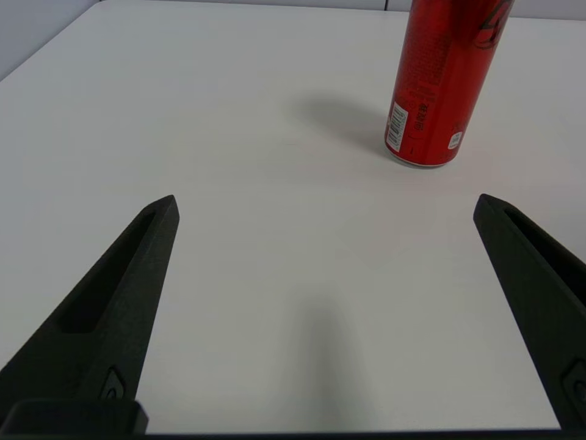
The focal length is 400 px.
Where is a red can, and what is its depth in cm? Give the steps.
Location: (446, 79)
Endpoints: (400, 61), (481, 88)
Size in pixels = √((481 - 400)² + (88 - 61)²) = 85 px
True size ≈ 5.5 cm
Distance = focal length × true size / size in pixels = 400 × 5.5 / 85 = 25.9 cm
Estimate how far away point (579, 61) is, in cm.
45.9
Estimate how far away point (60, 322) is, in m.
0.07
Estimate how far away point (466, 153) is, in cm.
31.0
